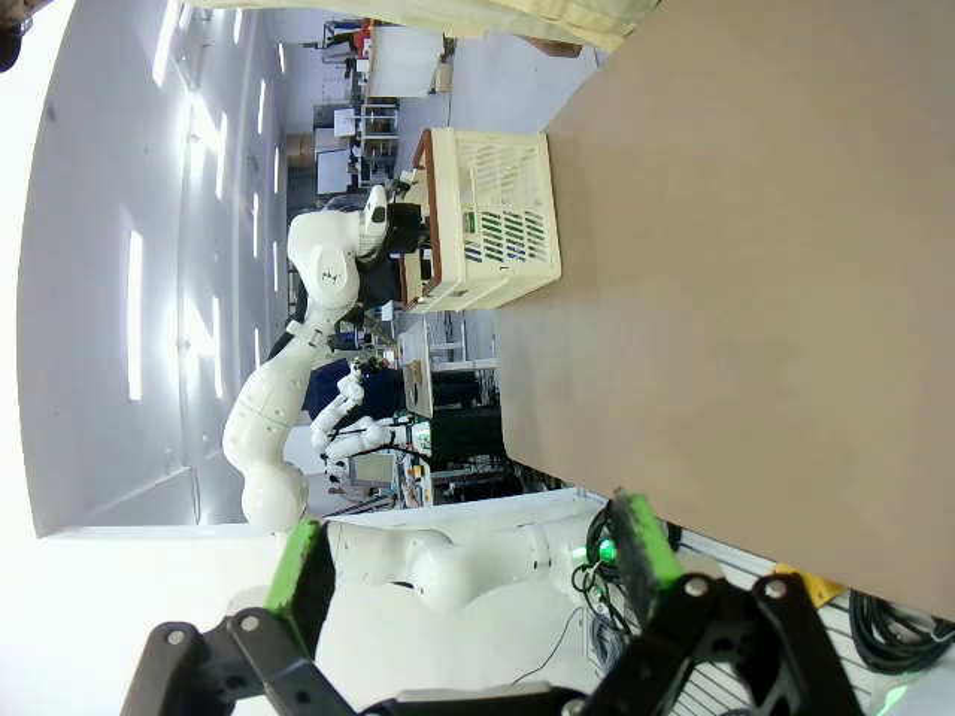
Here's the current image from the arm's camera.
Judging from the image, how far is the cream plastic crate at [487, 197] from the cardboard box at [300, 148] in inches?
208.1 inches
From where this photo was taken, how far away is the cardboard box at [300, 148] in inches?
206.8 inches
